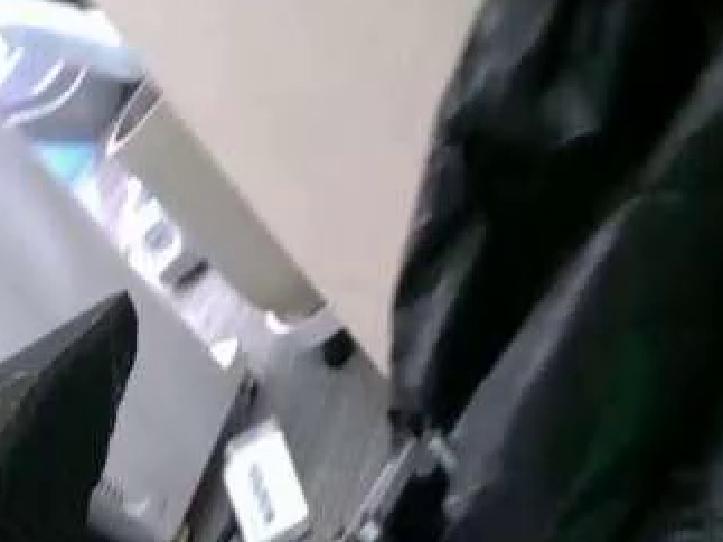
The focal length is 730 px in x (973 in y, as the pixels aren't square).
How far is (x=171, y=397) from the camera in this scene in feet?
4.225

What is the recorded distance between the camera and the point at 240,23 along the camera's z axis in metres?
0.636

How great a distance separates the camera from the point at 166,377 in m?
1.291

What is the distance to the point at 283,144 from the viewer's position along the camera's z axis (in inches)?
27.89

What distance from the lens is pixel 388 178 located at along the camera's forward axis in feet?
2.191

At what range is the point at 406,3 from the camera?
0.546m

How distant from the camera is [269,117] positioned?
27.27 inches
